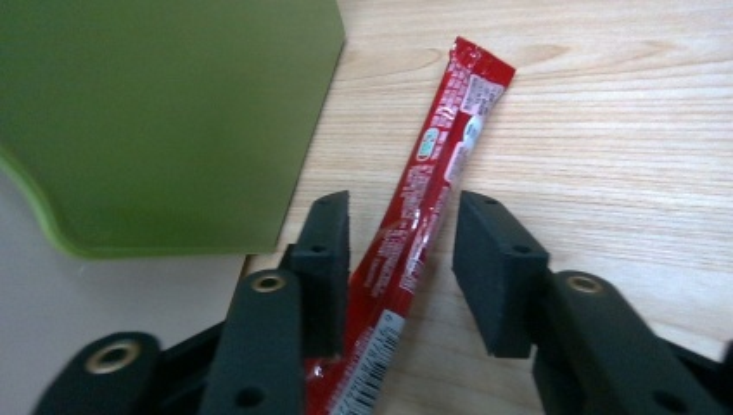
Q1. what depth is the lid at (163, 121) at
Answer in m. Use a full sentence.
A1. The distance between the lens and the lid at (163, 121) is 0.083 m.

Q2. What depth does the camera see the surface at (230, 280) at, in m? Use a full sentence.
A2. Seen from the camera, the surface at (230, 280) lies at a depth of 0.121 m.

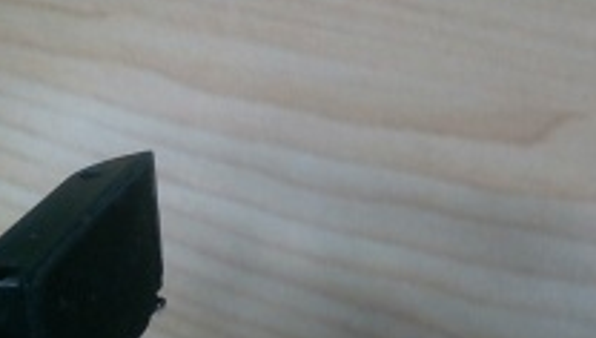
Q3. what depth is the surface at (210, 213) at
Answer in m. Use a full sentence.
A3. The distance between the lens and the surface at (210, 213) is 0.150 m.

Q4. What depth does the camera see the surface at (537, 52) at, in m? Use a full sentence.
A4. Seen from the camera, the surface at (537, 52) lies at a depth of 0.168 m.

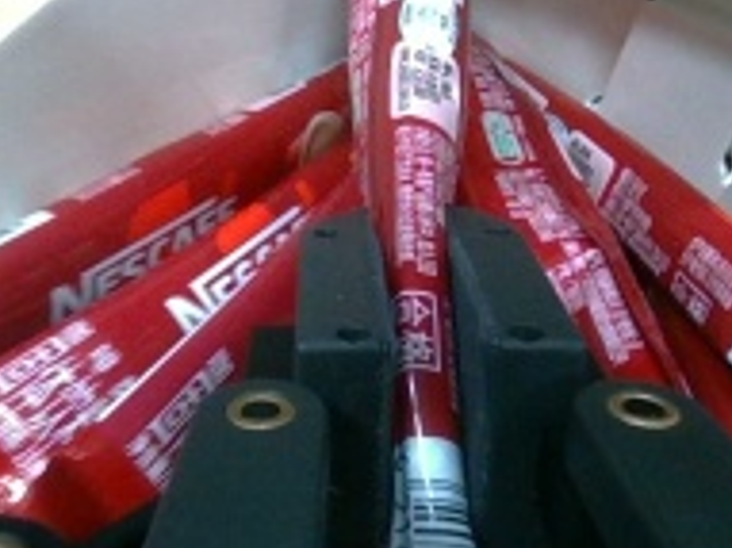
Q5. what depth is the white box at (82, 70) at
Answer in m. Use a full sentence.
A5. The distance between the lens and the white box at (82, 70) is 0.115 m.

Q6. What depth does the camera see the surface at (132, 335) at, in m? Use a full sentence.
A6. Seen from the camera, the surface at (132, 335) lies at a depth of 0.103 m.

